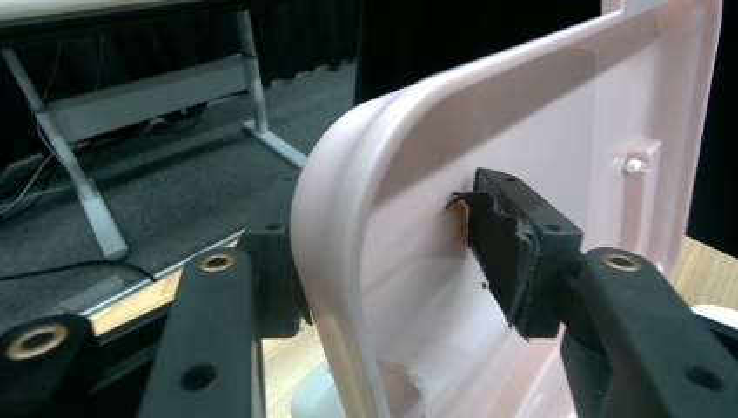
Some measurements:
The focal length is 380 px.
[INFO] depth at pixel (385, 42): 132 centimetres
[INFO] pixel (394, 140) depth estimate: 7 centimetres
[INFO] camera-to-pixel (568, 242) distance: 7 centimetres
[INFO] pixel (216, 28) rearward offset from pixel (369, 392): 163 centimetres
[INFO] which nearer pixel (359, 162) or pixel (152, 201): pixel (359, 162)
